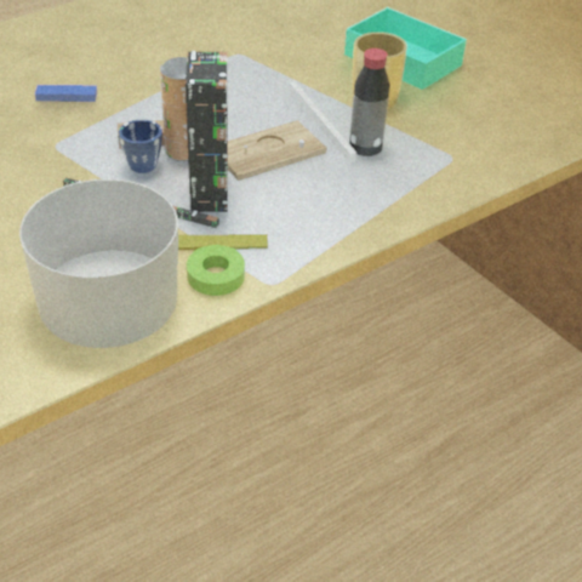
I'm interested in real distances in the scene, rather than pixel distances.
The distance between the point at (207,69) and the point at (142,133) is 0.203 m.
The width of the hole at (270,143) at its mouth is 0.040 m.
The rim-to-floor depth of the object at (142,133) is 0.048 m.
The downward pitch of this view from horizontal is 42 deg.
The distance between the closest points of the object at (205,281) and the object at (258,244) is 0.014 m.
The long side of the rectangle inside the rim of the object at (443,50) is 0.148 m.
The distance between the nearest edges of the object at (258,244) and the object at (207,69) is 0.050 m.
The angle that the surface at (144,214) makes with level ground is 88 deg.
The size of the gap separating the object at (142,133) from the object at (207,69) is 0.044 m.
